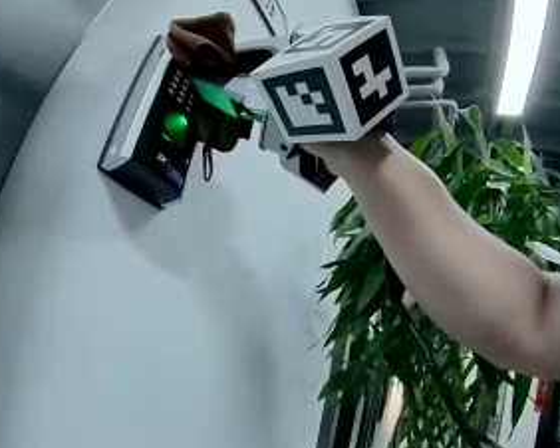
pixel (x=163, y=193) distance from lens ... 11.8 inches
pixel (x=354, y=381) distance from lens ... 24.4 inches
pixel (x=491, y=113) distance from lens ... 85.7 inches
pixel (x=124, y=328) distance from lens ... 10.3 inches
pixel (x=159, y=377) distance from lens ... 11.3 inches
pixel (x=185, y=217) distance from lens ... 14.4 inches
